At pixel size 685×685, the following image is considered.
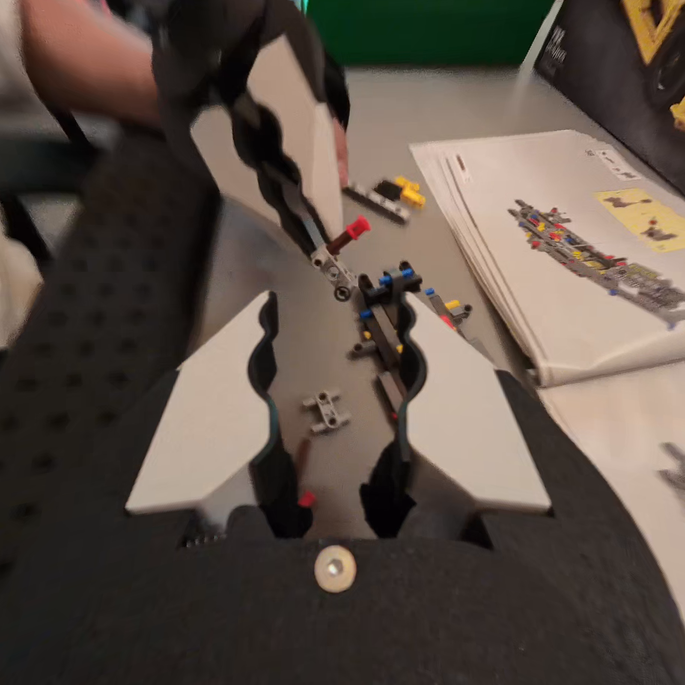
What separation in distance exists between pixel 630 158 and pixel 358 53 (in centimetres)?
32.9

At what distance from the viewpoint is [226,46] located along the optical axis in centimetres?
15.9

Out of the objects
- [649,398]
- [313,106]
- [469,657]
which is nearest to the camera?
[469,657]

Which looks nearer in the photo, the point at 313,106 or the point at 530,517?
the point at 530,517

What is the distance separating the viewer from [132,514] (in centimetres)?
6.2

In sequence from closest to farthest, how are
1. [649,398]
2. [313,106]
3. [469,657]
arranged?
1. [469,657]
2. [313,106]
3. [649,398]

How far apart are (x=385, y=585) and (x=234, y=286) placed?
0.768ft

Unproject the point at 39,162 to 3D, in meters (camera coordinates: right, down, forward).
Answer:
(-0.304, -0.182, 0.338)

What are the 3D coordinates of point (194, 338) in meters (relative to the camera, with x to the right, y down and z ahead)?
(-0.100, -0.004, 0.231)

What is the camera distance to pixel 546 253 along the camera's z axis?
272mm

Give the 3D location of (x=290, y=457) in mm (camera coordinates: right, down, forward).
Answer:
(-29, 64, 195)

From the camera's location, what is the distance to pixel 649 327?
0.736ft

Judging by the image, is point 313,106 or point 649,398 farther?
point 649,398

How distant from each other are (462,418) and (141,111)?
37.1cm

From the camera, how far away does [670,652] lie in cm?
4.7

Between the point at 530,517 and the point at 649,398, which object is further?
the point at 649,398

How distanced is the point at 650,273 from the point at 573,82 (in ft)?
0.955

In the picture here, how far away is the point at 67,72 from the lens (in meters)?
0.278

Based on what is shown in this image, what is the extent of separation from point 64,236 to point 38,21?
0.187 metres

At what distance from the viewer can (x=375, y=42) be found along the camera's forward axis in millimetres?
401

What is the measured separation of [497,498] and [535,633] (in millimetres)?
21

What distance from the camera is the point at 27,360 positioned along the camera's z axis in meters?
0.195

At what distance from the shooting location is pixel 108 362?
0.648 ft
